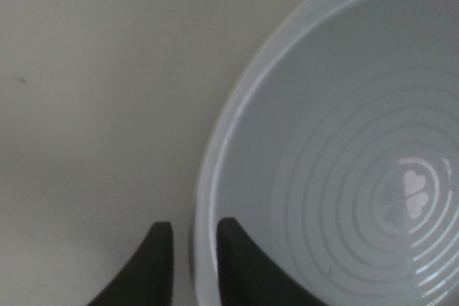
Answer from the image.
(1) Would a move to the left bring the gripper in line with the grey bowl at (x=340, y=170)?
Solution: No.
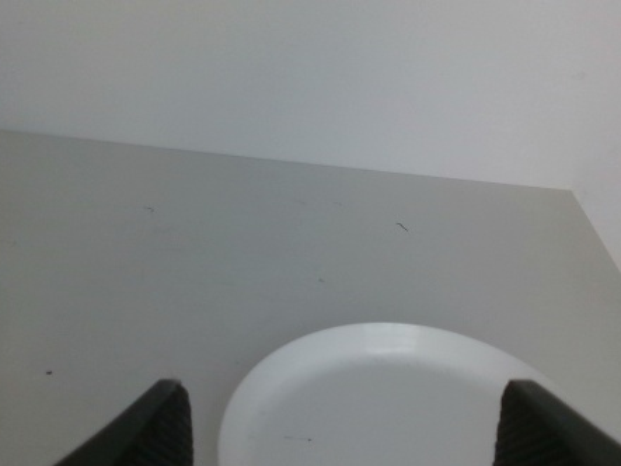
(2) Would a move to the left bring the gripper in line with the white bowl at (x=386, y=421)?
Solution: No.
